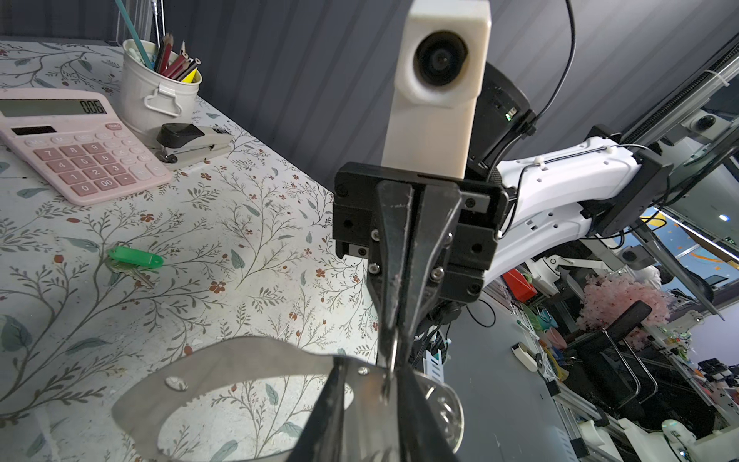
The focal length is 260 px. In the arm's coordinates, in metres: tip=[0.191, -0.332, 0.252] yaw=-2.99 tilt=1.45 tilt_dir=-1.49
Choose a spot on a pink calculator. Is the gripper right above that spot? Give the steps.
Pink calculator: pixel (76, 147)
Going straight down, the gripper lands at: (367, 381)
Offset right in the picture ≈ -0.297 m
Offset up in the picture ≈ 0.271 m
Picture right, in the arm's axes = (cos(yaw), sin(yaw)) = (cos(-2.99), sin(-2.99)) = (-0.989, -0.151)
Picture up, in the arm's axes = (-sin(yaw), cos(yaw)) = (0.151, -0.989)
Move = offset right × picture right + offset up × picture up = -0.297 × (-0.989, -0.151) + 0.271 × (0.151, -0.989) = (0.335, -0.223) m
Goal = tip + move = (0.191, -0.332) + (0.335, -0.223) = (0.526, -0.555) m
Distance to move = √(0.335² + (-0.223)²) = 0.402 m
Lined up (within 0.02 m)? 0.402 ≥ 0.02, so no
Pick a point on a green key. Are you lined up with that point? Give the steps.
Green key: pixel (136, 256)
Going straight down, the gripper lands at: (367, 381)
Offset right in the picture ≈ -0.171 m
Offset up in the picture ≈ 0.179 m
Picture right, in the arm's axes = (cos(yaw), sin(yaw)) = (cos(-2.99), sin(-2.99)) = (-0.989, -0.151)
Picture up, in the arm's axes = (-sin(yaw), cos(yaw)) = (0.151, -0.989)
Move = offset right × picture right + offset up × picture up = -0.171 × (-0.989, -0.151) + 0.179 × (0.151, -0.989) = (0.196, -0.151) m
Goal = tip + move = (0.191, -0.332) + (0.196, -0.151) = (0.387, -0.483) m
Distance to move = √(0.196² + (-0.151)²) = 0.247 m
Lined up (within 0.02 m)? 0.247 ≥ 0.02, so no
